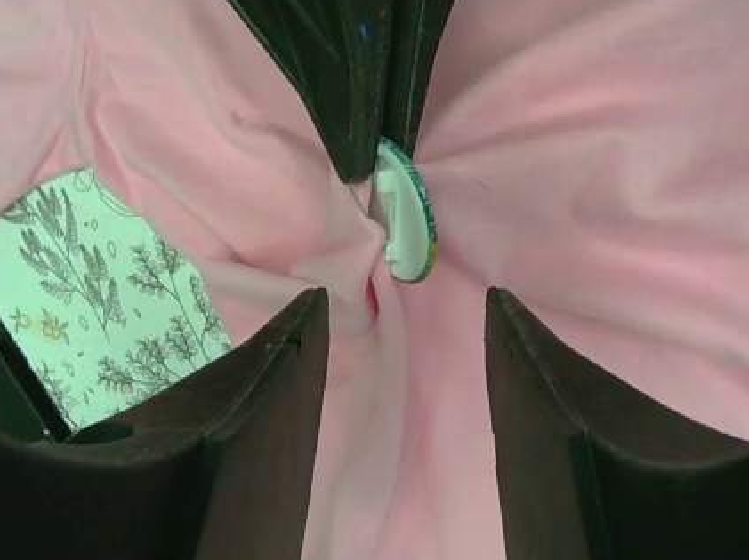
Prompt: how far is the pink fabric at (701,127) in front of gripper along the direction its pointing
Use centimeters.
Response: 9.6

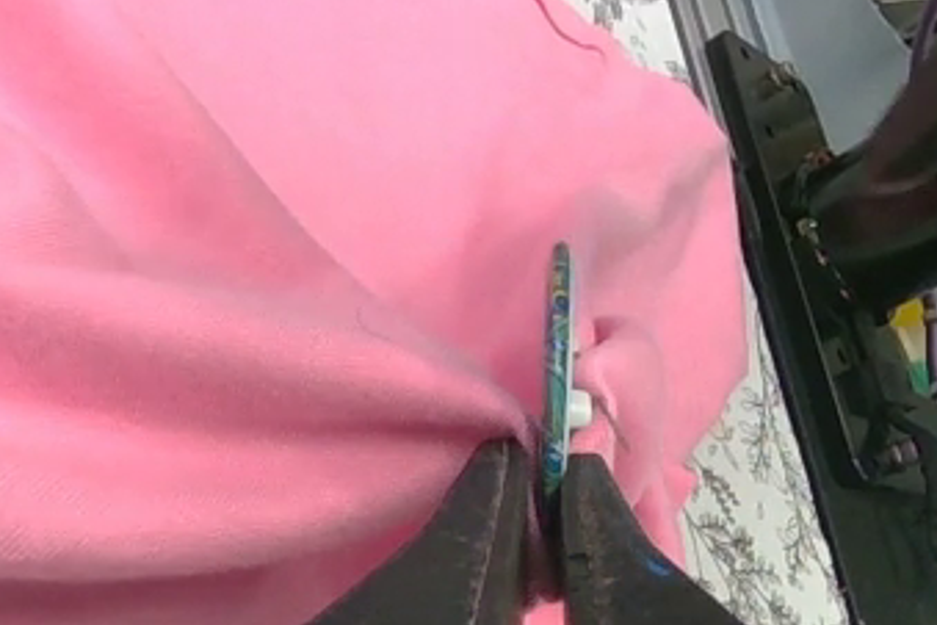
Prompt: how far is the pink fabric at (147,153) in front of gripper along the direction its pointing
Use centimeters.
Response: 6.4

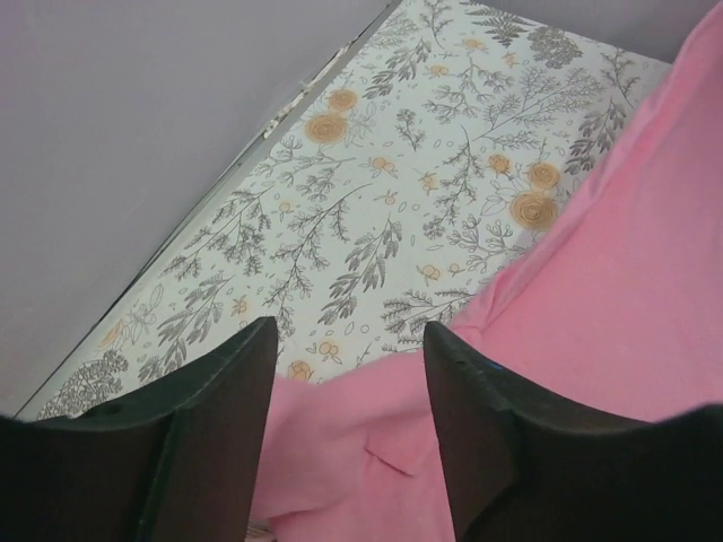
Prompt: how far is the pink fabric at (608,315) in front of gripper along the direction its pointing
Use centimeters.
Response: 10.4

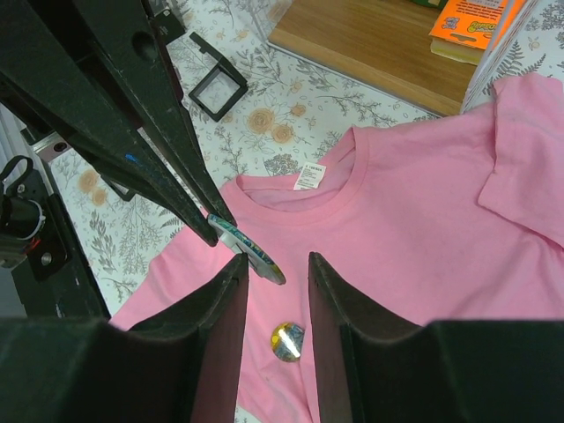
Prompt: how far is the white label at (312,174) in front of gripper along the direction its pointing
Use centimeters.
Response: 24.2

